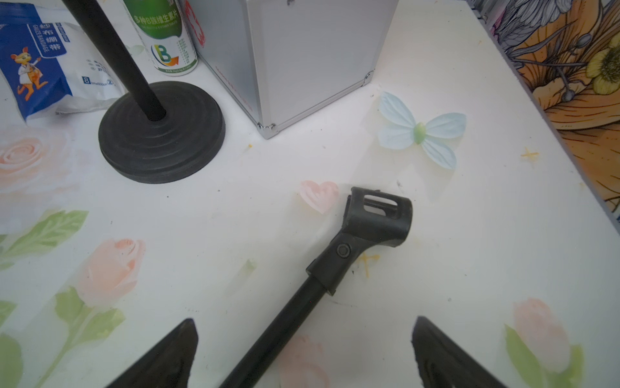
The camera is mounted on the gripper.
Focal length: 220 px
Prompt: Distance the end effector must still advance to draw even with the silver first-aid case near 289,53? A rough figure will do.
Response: 14 cm

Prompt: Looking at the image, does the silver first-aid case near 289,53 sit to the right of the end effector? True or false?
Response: false

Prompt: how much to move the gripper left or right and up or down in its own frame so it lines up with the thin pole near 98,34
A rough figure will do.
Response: left 13 cm, then up 12 cm

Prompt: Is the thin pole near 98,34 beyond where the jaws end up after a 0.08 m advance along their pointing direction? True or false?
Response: true

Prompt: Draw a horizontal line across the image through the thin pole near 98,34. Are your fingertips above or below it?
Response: below

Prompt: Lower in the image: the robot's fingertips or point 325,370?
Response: point 325,370

